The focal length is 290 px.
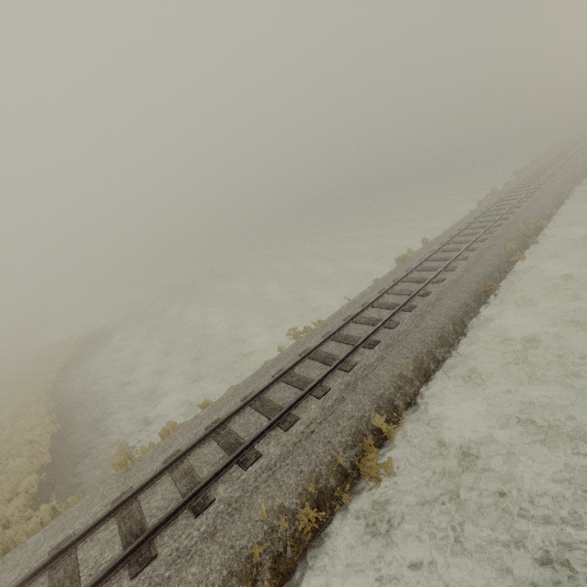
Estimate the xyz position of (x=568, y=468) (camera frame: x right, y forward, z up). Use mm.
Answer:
(5890, 6293, -3746)

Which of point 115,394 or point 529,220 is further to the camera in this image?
point 529,220

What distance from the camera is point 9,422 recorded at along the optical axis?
49.5ft

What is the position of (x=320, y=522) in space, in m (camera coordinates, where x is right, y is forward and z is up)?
(0.59, 6.36, -4.96)

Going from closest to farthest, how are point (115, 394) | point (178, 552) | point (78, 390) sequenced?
point (178, 552)
point (115, 394)
point (78, 390)

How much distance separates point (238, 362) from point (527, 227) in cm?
1769

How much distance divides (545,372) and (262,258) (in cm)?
3242

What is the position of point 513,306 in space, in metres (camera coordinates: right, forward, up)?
(9.29, 12.41, -0.56)

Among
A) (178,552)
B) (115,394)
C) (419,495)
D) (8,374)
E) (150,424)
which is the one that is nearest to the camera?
(178,552)

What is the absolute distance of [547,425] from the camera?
731 cm

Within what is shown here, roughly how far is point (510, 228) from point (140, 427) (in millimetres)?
22234

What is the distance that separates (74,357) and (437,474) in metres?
26.2

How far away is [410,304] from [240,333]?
33.6ft

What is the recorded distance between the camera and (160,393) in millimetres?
14141

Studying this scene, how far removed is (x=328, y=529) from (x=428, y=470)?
2.74 meters

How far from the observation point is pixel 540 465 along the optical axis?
6.49 meters

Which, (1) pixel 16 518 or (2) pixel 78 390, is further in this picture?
(2) pixel 78 390

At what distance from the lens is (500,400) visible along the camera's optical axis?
838 cm

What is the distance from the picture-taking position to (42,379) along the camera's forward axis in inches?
766

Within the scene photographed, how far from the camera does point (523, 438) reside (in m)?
7.16

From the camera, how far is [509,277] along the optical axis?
13.9m

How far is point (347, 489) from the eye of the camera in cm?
684

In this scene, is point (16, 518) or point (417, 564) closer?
point (417, 564)
